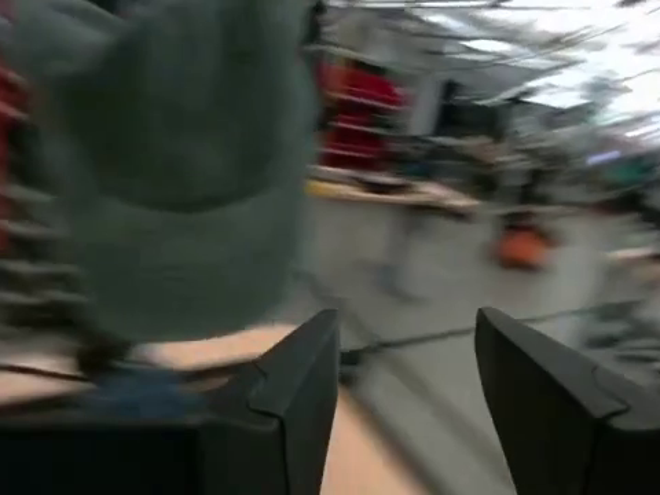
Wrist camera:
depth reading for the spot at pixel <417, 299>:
3.47 metres
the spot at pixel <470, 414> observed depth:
2.20 metres
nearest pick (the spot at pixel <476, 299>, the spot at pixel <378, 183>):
the spot at pixel <378, 183>
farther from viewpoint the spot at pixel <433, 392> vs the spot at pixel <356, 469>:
the spot at pixel <433, 392>
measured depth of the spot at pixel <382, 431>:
0.70 metres
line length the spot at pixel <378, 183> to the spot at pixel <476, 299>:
1.40 metres
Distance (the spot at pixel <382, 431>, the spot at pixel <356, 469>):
0.09 metres
